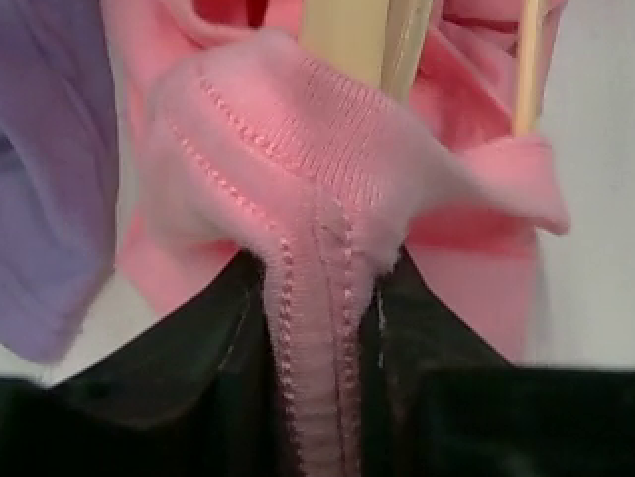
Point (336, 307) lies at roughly 10 cm from the camera.
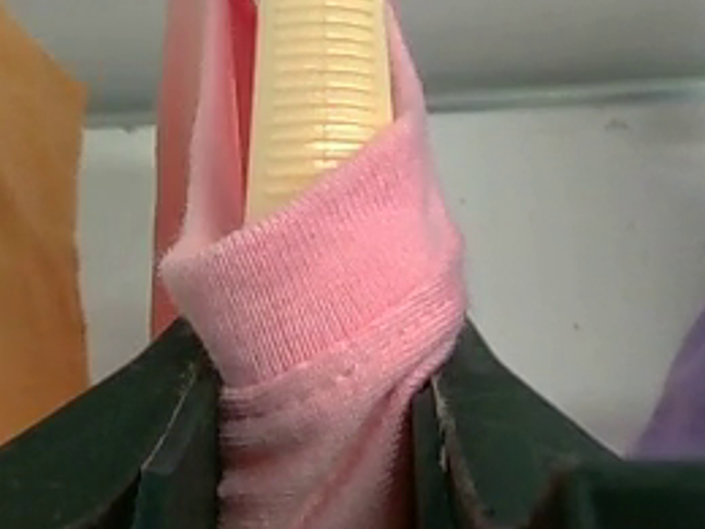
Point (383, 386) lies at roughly 11 cm from the camera.
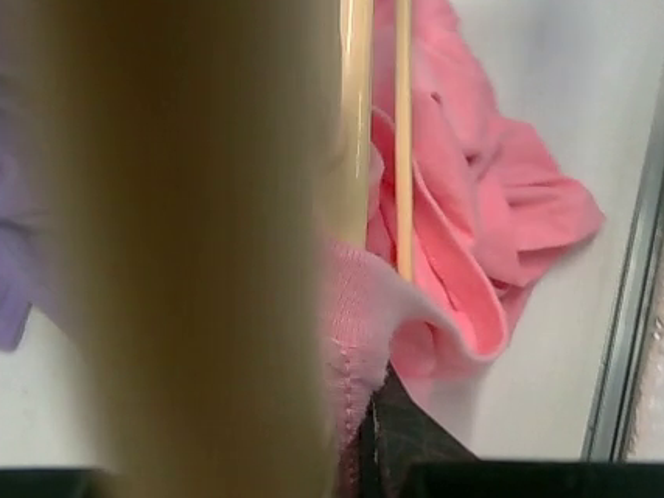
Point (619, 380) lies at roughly 31 cm from the camera.
